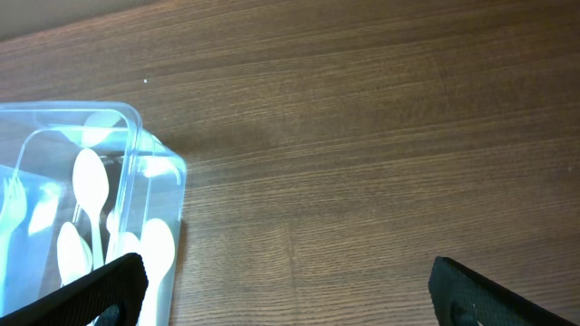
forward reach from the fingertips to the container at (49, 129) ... 16 cm.
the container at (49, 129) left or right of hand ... Left.
